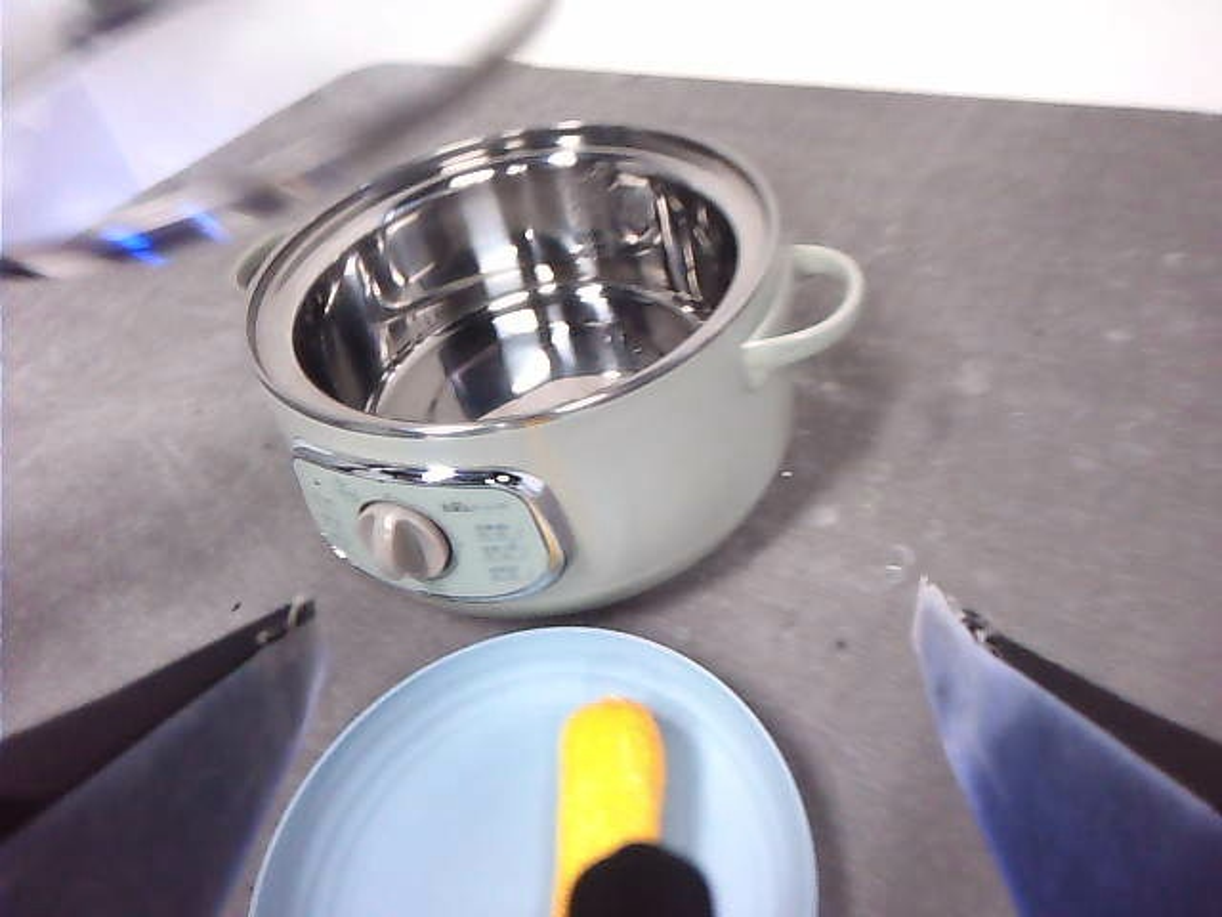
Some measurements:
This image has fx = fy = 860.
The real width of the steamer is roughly 243mm.
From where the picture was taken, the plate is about 347mm away.
